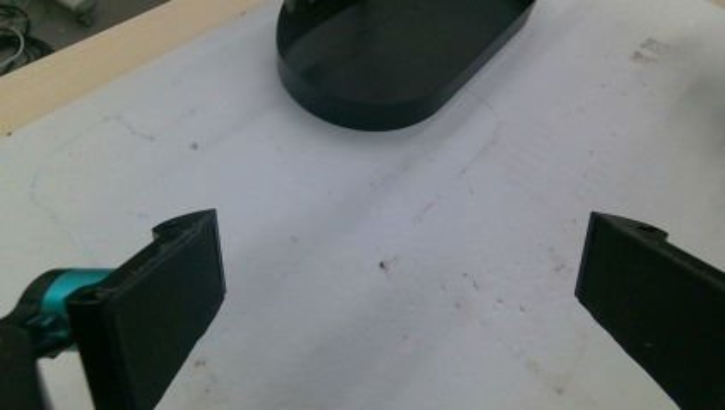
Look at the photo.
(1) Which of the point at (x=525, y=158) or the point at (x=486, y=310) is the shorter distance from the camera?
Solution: The point at (x=486, y=310).
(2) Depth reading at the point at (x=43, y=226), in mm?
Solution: 221 mm.
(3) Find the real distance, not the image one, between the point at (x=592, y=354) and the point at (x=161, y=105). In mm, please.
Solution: 331 mm.
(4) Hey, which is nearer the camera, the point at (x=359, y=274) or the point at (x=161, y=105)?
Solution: The point at (x=359, y=274).
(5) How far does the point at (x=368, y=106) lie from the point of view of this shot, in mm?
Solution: 255 mm.
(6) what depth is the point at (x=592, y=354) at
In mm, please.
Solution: 216 mm.
